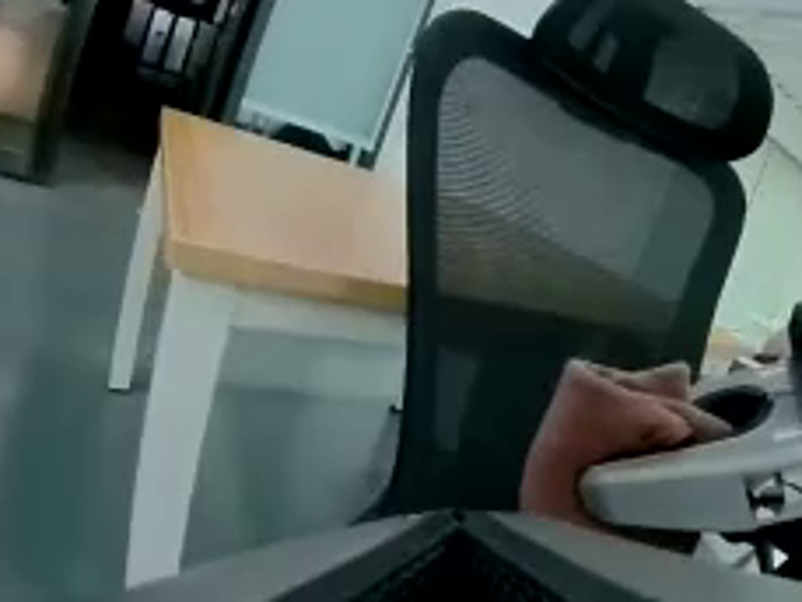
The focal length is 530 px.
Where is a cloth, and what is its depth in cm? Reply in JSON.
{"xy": [618, 425], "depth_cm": 21.6}
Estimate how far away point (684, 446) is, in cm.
21.0
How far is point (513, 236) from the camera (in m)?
0.456
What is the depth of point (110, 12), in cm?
231.5
